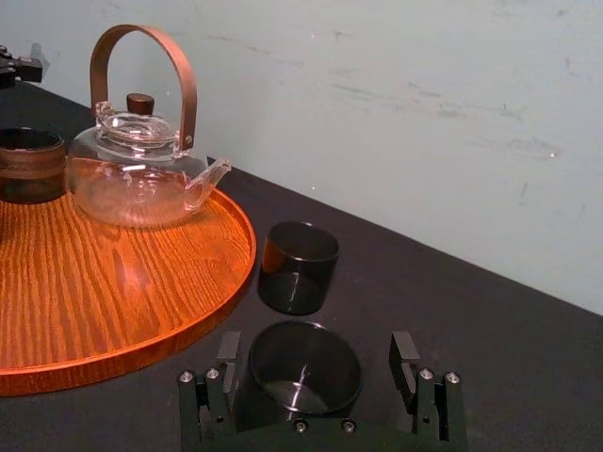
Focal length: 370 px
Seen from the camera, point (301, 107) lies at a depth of 0.527 m.
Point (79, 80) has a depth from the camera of 0.717 m.
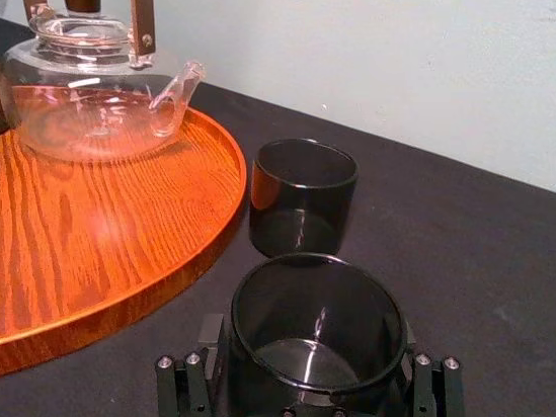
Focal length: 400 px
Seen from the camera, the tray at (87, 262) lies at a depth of 0.239 m.
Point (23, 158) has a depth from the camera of 0.329 m.
